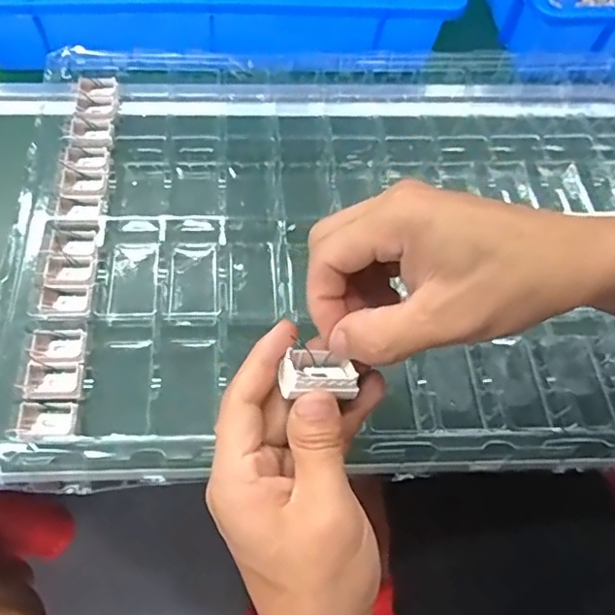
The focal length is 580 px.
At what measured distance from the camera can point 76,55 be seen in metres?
0.473

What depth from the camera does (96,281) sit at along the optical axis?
0.387m

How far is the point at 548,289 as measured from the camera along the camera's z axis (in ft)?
0.805

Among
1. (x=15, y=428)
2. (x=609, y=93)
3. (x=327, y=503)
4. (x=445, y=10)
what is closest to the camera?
(x=327, y=503)

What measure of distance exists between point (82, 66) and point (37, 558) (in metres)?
0.780

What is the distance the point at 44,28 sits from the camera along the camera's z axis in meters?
0.477

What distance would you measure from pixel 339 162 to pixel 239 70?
13.0 cm

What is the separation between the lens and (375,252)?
0.259 metres

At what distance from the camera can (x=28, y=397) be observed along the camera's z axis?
0.340 m

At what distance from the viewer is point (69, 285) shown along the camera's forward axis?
0.380 metres

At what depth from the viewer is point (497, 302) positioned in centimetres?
24.6

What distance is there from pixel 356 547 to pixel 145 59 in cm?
42.8

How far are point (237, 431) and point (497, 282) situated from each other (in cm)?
12.7

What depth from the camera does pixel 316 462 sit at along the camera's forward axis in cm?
25.5

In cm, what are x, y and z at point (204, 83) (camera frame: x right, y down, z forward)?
(-9.1, -19.8, 50.1)

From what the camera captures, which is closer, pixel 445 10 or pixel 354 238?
pixel 354 238

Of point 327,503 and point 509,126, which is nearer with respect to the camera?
point 327,503

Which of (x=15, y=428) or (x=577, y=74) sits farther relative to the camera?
(x=577, y=74)

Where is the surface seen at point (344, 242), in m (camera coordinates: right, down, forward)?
(0.016, -0.029, 0.260)

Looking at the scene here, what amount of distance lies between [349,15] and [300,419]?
0.383 m

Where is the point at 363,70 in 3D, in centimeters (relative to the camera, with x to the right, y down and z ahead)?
(4.9, -21.0, 51.2)

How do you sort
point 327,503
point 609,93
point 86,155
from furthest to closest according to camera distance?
point 609,93
point 86,155
point 327,503
